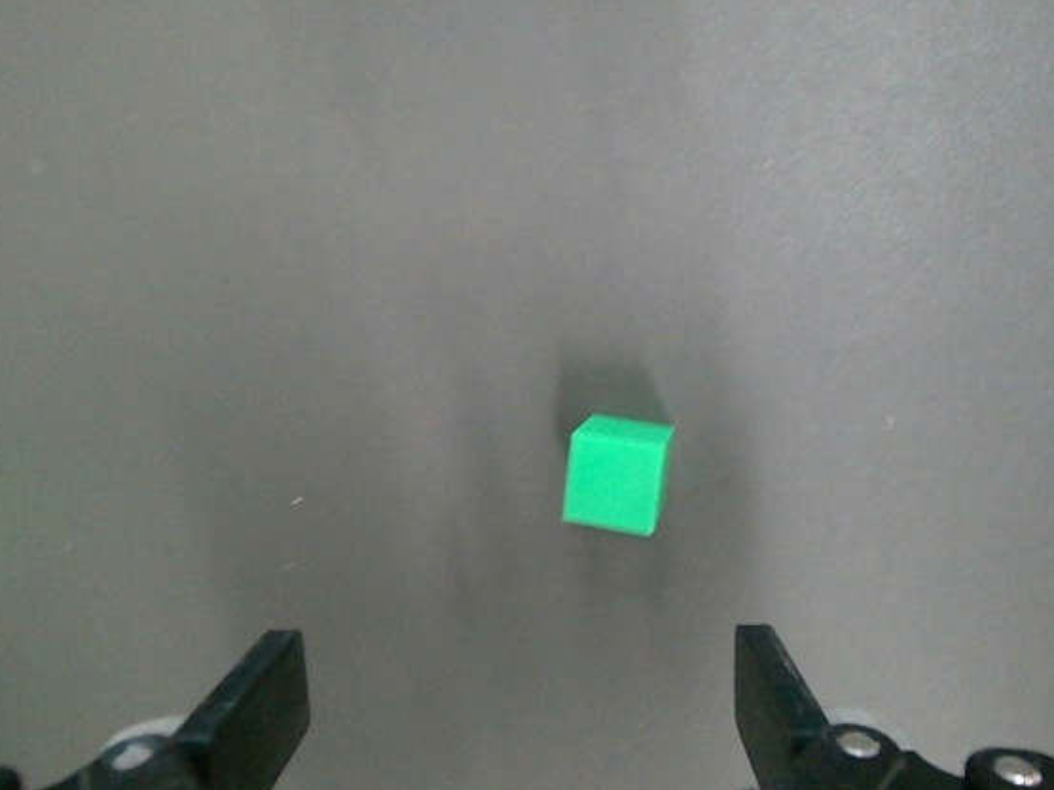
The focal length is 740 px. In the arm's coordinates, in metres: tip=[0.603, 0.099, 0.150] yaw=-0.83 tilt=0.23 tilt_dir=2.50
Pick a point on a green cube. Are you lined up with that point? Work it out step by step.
Green cube: pixel (620, 455)
Where the gripper would land: (614, 520)
Gap right in the picture ≈ 0.003 m
Gap up in the picture ≈ 0.026 m
Picture right, in the arm's axes = (cos(yaw), sin(yaw)) = (cos(-0.83), sin(-0.83)) = (0.675, -0.738)
Picture up, in the arm's axes = (-sin(yaw), cos(yaw)) = (0.738, 0.675)
Move = gap right × picture right + gap up × picture up = 0.003 × (0.675, -0.738) + 0.026 × (0.738, 0.675) = (0.021, 0.015) m
New position = tip + move = (0.603, 0.099) + (0.021, 0.015) = (0.624, 0.114) m
Length of the move = √(0.021² + 0.015²) = 0.026 m
Lined up (within 0.02 m)? 0.026 ≥ 0.02, so no
